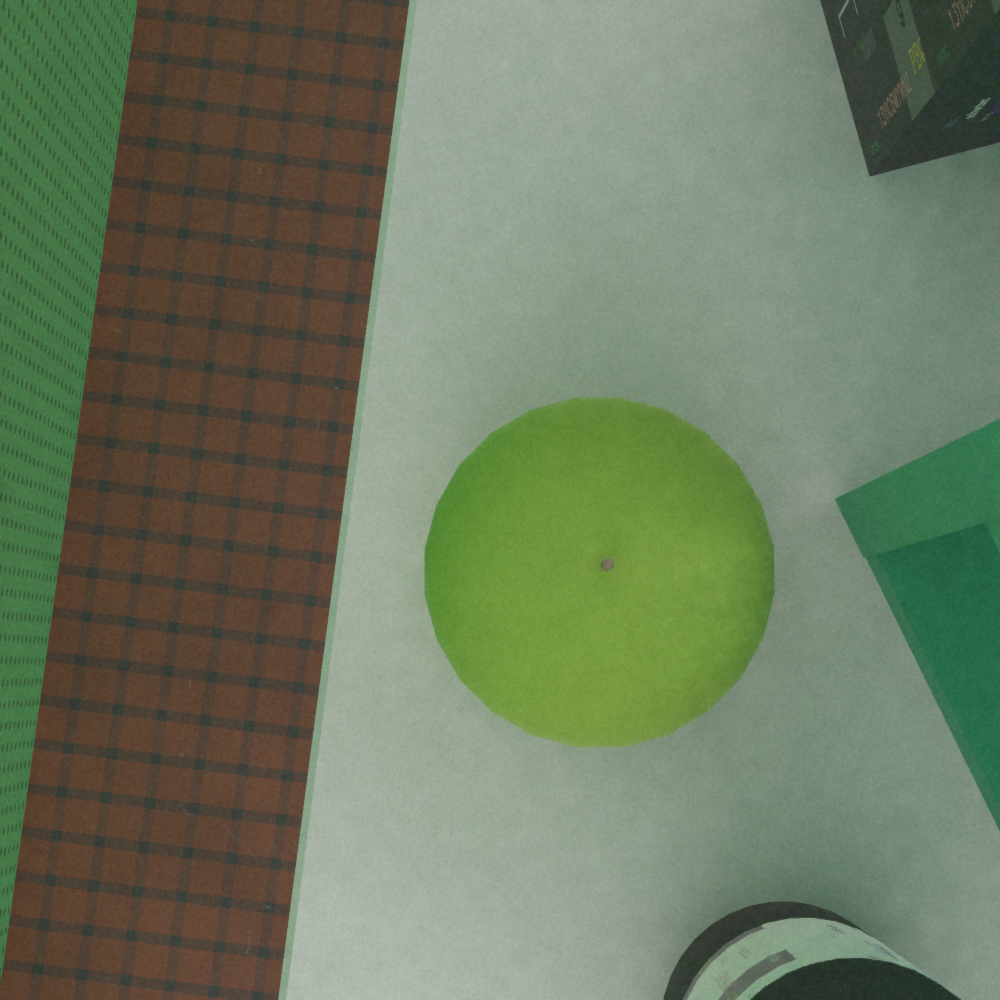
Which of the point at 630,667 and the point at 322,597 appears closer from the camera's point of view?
the point at 630,667

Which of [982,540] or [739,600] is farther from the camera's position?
[982,540]

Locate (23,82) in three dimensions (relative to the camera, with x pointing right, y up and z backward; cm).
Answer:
(-22.2, 19.5, -112.9)

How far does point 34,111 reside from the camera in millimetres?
1160

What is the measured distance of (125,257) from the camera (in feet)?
4.55

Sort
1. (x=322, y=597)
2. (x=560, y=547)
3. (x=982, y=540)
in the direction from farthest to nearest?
1. (x=322, y=597)
2. (x=982, y=540)
3. (x=560, y=547)

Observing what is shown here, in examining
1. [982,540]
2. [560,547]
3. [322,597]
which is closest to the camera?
[560,547]

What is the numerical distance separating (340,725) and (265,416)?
0.80m

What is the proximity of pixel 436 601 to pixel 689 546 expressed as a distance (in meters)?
0.06

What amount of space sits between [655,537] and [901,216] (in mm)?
130

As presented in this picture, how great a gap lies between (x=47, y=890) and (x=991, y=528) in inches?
39.32

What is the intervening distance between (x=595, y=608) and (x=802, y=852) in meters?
0.11

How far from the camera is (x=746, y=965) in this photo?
0.51 m

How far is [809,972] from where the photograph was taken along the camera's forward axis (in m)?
0.47

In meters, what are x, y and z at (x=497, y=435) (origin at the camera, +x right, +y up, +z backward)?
(-0.001, 0.015, -0.548)

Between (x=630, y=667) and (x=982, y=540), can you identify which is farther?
(x=982, y=540)

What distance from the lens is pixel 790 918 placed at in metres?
0.55

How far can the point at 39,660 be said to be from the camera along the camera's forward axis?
1352 millimetres

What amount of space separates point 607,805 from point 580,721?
0.06 meters

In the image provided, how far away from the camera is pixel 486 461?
1.776 feet

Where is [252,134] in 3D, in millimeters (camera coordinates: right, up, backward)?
(-142, 210, -1392)

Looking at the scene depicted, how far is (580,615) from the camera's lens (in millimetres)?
522

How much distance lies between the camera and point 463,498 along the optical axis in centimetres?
54.0
